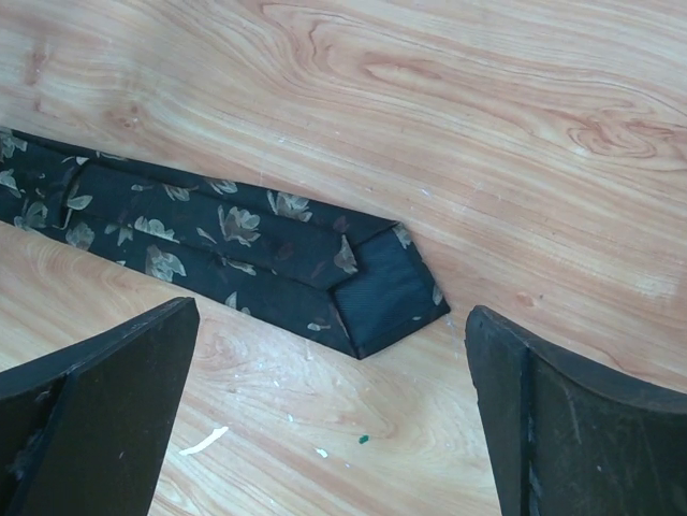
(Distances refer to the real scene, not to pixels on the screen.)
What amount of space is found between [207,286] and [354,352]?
9.7 centimetres

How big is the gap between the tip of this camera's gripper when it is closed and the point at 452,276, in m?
0.127

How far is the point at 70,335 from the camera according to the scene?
0.297 meters

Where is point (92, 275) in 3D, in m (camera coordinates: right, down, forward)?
(-0.163, 0.012, 0.300)

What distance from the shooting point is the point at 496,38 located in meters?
0.270

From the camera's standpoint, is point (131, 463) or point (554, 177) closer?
point (131, 463)

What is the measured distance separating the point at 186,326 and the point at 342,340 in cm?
12.8

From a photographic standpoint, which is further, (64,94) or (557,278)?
(64,94)

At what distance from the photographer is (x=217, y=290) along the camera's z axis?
27.5 cm

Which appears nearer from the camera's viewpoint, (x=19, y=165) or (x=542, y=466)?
(x=542, y=466)

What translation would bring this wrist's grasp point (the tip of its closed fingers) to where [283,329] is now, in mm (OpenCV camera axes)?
(-30, 24, 119)

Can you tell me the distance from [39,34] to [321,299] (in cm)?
28.9

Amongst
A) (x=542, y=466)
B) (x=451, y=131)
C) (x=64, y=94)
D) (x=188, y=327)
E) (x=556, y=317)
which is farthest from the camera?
(x=64, y=94)

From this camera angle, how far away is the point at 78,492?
0.283 ft

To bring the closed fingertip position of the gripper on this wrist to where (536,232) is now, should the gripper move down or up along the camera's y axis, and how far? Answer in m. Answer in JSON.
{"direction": "up", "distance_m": 0.031}

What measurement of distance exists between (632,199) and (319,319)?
0.600 feet

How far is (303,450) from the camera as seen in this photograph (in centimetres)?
26.1

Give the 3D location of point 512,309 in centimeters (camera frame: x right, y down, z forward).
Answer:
(9.2, 2.8, 25.0)

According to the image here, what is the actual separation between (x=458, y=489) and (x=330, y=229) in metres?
0.157

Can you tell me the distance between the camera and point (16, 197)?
11.93 inches

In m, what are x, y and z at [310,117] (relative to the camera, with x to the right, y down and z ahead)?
(-0.020, -0.087, 0.285)

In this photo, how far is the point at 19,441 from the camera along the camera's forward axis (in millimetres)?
71

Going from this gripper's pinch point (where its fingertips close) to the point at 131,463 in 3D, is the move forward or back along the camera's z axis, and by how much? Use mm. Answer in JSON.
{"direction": "back", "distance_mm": 43}

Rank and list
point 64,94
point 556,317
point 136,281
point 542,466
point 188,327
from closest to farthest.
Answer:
point 542,466 < point 188,327 < point 556,317 < point 136,281 < point 64,94

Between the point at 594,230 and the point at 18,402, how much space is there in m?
0.259

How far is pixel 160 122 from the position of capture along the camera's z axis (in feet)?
0.999

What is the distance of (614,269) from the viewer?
243mm
